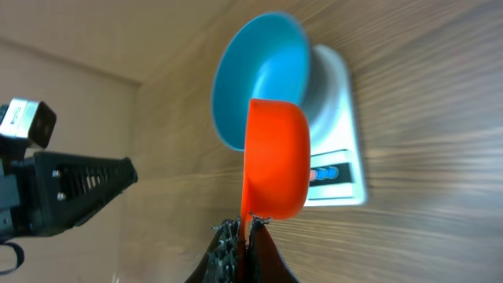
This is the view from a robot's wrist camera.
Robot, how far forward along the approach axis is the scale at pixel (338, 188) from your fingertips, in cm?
17.4 cm in the pointing direction.
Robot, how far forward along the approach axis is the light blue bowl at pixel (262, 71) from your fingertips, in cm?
31.3 cm in the pointing direction.
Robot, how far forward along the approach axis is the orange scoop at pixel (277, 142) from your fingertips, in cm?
1.9 cm in the pointing direction.
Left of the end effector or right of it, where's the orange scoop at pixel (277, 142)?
Hmm, right.
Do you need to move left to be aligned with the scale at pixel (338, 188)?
no
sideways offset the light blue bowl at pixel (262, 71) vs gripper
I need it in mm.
Maybe 18 mm to the right.
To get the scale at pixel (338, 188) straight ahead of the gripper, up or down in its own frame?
Move the gripper down.
